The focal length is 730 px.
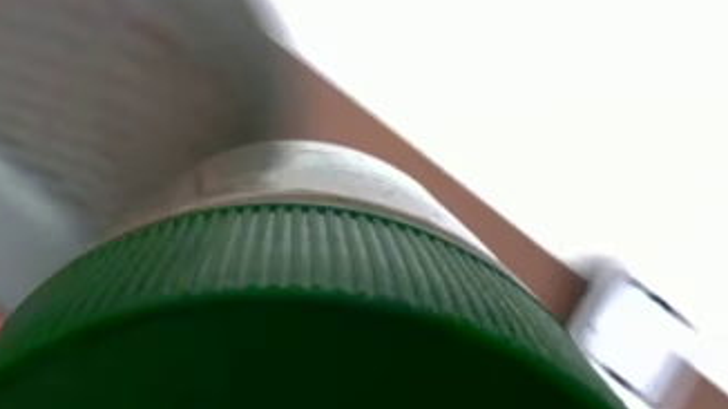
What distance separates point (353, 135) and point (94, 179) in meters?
0.285

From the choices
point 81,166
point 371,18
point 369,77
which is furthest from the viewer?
point 369,77

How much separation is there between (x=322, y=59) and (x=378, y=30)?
7.0 centimetres

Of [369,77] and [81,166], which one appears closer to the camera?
[81,166]

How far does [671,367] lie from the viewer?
0.647 m

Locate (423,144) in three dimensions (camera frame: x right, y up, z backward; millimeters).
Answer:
(52, 55, -687)

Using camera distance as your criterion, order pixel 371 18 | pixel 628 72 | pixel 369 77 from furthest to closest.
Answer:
1. pixel 369 77
2. pixel 371 18
3. pixel 628 72

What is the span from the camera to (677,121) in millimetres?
563

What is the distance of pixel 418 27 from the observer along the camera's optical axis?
0.594m

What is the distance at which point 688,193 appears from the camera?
605 mm

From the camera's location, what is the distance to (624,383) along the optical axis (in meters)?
0.627

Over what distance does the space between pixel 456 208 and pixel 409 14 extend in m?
0.195

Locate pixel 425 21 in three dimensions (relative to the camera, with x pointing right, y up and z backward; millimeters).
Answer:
(45, 142, -586)

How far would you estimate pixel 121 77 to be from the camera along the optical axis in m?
0.362

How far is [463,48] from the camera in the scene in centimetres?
59.1

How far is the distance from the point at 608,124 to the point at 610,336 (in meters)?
0.178

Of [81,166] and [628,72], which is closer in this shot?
[81,166]

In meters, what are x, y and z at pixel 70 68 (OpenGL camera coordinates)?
(-0.158, 0.073, -0.377)

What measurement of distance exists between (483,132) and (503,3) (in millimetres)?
130

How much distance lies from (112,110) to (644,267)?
0.499 m

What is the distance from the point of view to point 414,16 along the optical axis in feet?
1.929

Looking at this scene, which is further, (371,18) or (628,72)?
(371,18)

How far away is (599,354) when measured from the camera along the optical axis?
24.52 inches
